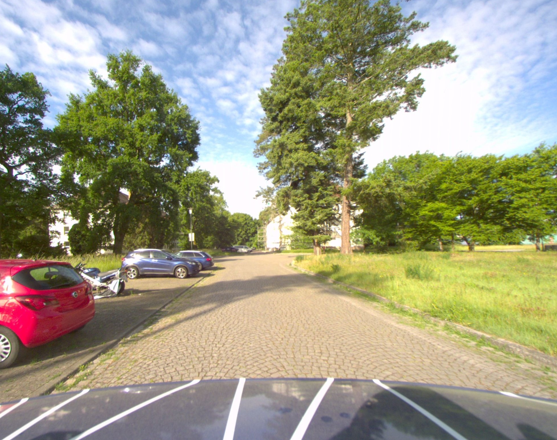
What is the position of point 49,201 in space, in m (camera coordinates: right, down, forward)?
(-23.41, -2.01, 23.96)

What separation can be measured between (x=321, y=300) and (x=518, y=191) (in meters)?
28.5

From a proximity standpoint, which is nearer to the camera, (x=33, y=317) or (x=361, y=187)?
(x=33, y=317)

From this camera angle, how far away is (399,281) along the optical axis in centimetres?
976

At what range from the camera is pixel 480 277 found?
10.7m

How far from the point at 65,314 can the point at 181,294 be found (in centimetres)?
562

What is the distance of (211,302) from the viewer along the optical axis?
747 centimetres

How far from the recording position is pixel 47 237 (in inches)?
1065

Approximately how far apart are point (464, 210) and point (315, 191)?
761 inches

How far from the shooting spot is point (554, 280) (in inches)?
394

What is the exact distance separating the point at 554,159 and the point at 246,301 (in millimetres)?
31986

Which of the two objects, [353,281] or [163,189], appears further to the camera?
[163,189]

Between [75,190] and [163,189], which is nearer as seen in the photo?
[75,190]

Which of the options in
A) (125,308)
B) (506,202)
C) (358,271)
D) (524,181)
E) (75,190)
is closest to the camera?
(125,308)

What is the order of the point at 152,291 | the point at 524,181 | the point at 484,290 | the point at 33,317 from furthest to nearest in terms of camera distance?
the point at 524,181
the point at 152,291
the point at 484,290
the point at 33,317

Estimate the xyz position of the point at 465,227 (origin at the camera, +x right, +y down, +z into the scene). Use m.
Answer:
(19.79, 1.08, 31.32)

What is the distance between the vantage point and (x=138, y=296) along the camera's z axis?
858cm

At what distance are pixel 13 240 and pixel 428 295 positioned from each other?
40543mm

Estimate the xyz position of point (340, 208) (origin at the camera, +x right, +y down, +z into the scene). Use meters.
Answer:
(6.78, -1.14, 31.31)

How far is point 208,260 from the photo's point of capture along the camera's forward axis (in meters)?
17.6

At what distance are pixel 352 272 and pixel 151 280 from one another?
1013 cm

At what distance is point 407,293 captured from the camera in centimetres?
768

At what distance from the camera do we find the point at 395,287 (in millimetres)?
8870
